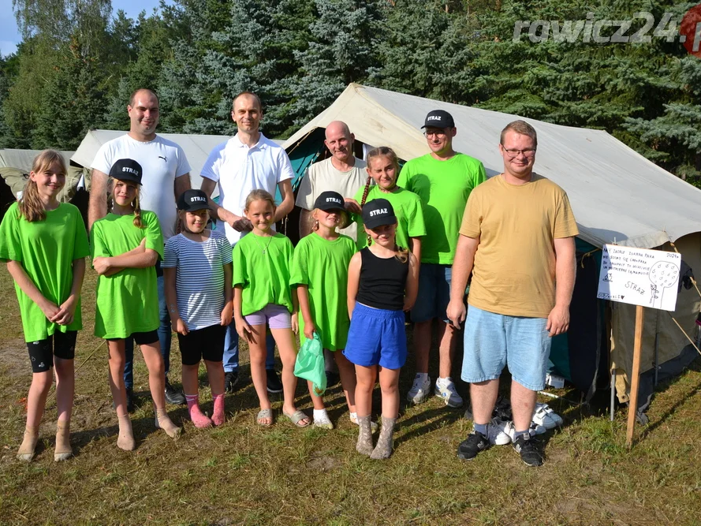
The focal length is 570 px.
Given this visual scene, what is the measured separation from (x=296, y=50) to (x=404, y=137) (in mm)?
15327

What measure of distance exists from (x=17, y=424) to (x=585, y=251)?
13.2 feet

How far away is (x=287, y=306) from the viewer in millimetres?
3556

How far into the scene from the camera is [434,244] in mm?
3864

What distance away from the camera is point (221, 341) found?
368cm

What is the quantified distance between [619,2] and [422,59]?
17.5 ft

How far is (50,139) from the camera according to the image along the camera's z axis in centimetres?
2969

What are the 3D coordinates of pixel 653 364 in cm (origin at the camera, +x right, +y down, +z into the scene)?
(234, 79, 438)

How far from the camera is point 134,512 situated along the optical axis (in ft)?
9.17

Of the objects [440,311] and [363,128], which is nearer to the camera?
[440,311]

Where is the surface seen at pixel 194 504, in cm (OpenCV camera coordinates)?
(-79, 122, 286)

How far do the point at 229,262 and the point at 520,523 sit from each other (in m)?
2.24

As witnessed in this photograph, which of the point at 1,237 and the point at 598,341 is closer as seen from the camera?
the point at 1,237

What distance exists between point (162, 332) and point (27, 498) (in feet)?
4.24

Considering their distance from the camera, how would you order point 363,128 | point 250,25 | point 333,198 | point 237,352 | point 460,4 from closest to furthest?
point 333,198 < point 237,352 < point 363,128 < point 250,25 < point 460,4

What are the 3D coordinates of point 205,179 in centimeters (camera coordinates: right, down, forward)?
(-106, -61, 414)

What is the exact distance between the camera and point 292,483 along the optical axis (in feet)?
10.0

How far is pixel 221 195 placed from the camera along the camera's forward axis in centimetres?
414

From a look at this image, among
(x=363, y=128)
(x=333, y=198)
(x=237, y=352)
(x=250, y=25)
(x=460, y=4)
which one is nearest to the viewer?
(x=333, y=198)

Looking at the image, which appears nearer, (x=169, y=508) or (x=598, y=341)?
(x=169, y=508)

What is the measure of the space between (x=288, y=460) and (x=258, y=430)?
424 millimetres

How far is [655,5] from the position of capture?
464 inches

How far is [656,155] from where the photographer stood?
12264mm
